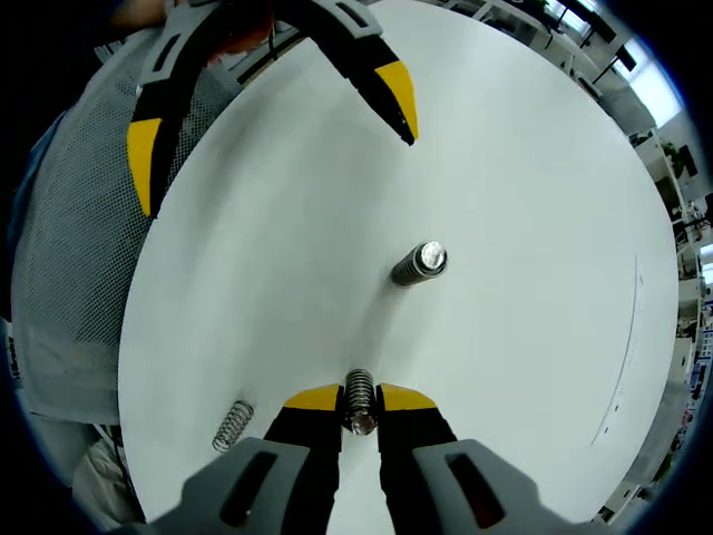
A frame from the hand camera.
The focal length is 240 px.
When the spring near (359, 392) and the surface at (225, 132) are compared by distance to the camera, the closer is the spring near (359, 392).
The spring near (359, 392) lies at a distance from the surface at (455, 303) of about 8.8 cm.
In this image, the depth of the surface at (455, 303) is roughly 15.0 cm.
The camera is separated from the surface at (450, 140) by 16.7 cm.
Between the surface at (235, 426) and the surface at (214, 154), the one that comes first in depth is the surface at (235, 426).
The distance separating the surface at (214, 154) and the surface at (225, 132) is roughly 2.7 cm.
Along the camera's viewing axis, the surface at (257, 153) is 16.1 cm out.
